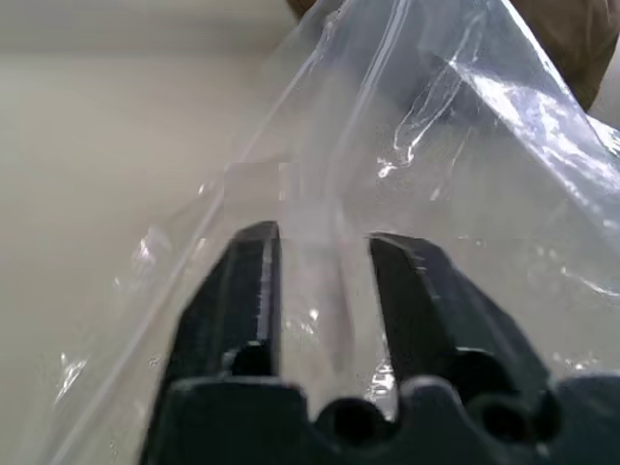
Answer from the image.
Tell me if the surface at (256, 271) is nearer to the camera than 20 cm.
yes
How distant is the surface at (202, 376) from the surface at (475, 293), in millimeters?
around 45 mm
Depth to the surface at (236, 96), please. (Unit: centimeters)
around 18 cm
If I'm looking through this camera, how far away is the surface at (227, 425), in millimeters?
around 55 mm
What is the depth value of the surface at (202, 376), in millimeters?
around 66 mm
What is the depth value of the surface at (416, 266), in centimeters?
around 8 cm
